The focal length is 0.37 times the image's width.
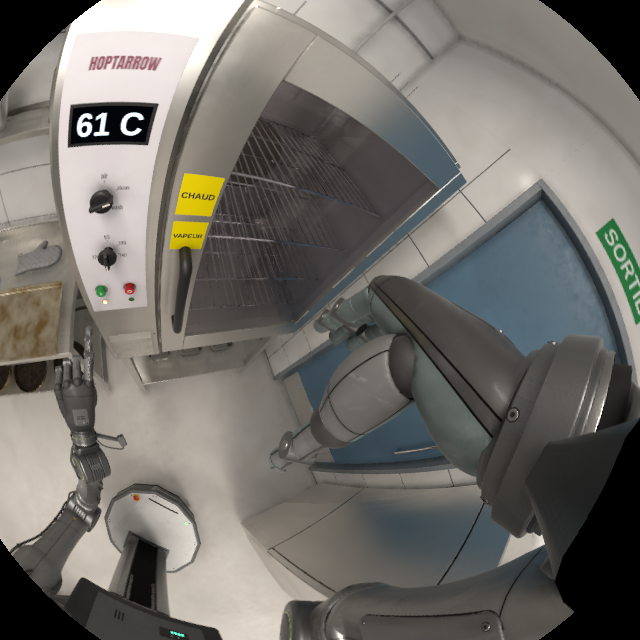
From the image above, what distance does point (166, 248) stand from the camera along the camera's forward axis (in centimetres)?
35.9

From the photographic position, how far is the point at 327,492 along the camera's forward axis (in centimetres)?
130.0

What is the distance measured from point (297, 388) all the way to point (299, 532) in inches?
42.56

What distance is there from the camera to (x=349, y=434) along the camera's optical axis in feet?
0.327

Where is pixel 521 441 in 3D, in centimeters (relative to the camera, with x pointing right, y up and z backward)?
(4.5, -2.7, -3.3)

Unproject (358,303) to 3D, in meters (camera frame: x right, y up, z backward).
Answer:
(0.027, 0.011, -0.160)

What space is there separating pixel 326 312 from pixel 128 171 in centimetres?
32.8

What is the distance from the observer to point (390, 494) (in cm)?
97.3

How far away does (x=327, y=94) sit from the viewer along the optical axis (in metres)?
0.212

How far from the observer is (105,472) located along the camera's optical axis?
261 mm

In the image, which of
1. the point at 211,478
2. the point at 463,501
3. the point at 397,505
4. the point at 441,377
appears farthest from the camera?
the point at 211,478

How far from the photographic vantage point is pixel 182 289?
1.327 ft

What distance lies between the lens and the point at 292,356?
1656 mm

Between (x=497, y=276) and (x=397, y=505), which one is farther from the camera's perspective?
(x=397, y=505)

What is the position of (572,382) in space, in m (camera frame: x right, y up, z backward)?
(0.055, -0.014, -0.028)

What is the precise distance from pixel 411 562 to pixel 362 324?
2.776 ft

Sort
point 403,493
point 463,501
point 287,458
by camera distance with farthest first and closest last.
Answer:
1. point 403,493
2. point 463,501
3. point 287,458

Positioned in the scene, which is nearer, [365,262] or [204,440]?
[365,262]

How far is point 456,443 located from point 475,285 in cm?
93.5

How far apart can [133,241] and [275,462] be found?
40.9 cm

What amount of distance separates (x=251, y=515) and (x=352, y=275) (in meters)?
1.733

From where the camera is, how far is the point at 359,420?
0.304 ft

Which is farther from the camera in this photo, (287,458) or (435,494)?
(435,494)
